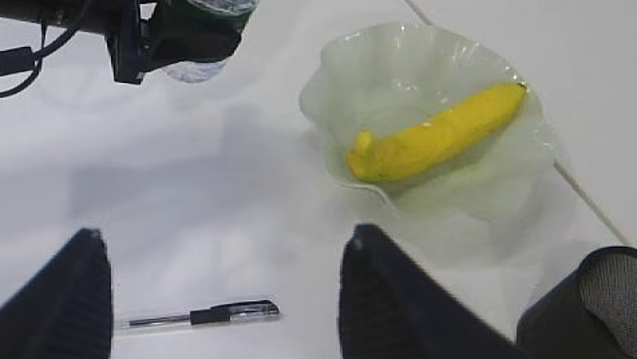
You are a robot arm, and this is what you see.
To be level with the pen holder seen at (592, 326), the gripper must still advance 22.0 centimeters.
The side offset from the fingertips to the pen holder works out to 23.9 centimeters right.
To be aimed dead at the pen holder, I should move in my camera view down.
